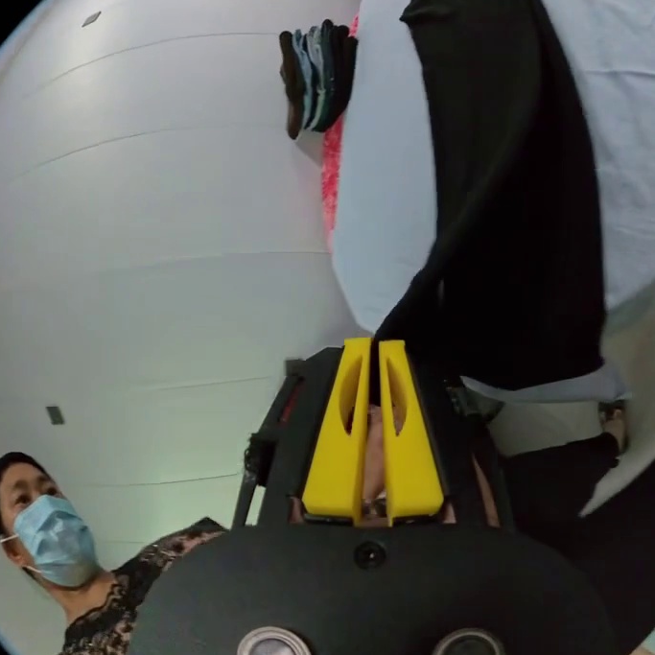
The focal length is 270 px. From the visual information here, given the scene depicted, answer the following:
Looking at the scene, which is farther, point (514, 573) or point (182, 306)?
point (182, 306)

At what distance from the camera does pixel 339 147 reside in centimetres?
84.5

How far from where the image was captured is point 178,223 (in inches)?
47.97

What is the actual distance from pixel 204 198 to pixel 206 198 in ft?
0.036

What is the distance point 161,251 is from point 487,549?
1.556 metres

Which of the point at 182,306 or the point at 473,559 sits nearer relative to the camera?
the point at 473,559

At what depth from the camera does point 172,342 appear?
4.498ft

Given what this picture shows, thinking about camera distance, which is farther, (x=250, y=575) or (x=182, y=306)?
(x=182, y=306)

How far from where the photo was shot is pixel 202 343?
1410mm

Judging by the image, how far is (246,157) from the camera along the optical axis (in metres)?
1.186

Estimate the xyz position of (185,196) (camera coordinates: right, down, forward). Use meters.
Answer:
(-0.732, -0.662, 1.185)

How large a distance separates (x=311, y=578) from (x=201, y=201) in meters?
1.500

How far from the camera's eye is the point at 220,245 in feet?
4.268

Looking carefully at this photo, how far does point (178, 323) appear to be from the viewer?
1355 mm

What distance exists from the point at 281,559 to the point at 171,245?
1514mm

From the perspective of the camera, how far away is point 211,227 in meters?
1.263

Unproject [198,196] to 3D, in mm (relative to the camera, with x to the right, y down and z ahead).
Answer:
(-667, -659, 1200)

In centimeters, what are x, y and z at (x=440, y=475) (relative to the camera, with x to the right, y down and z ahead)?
(2.9, 3.9, 5.9)

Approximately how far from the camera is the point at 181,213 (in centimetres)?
120.7

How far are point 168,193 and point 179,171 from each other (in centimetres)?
12.2

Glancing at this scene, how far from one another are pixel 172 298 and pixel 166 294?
0.125ft
